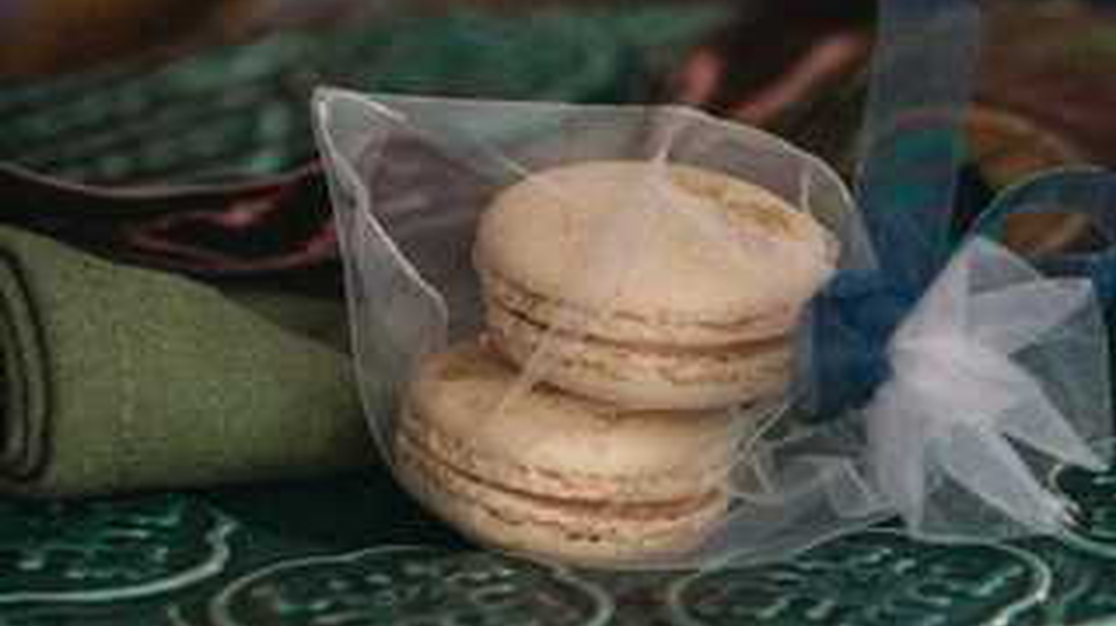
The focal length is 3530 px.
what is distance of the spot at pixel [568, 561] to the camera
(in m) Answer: 0.443
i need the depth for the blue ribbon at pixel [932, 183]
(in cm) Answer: 47.6
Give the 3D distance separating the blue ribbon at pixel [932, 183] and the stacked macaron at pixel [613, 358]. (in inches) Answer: 2.2
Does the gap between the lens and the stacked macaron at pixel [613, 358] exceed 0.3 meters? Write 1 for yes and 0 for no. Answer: 1
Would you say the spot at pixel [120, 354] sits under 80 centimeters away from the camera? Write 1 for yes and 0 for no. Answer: 1
